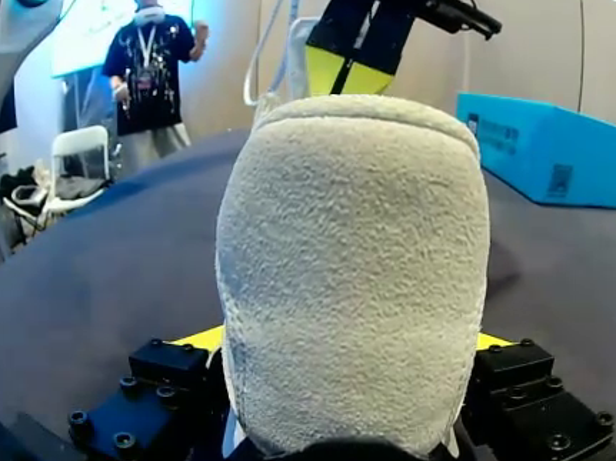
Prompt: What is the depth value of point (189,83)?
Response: Around 172.8 centimetres.

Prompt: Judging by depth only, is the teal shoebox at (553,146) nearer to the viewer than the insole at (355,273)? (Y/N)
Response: N.

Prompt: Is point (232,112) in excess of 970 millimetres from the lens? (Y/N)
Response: Y.

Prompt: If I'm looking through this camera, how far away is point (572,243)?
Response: Around 22.8 centimetres.

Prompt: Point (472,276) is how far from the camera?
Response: Around 6.1 centimetres.

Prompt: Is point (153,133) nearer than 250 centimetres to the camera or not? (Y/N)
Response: Y.

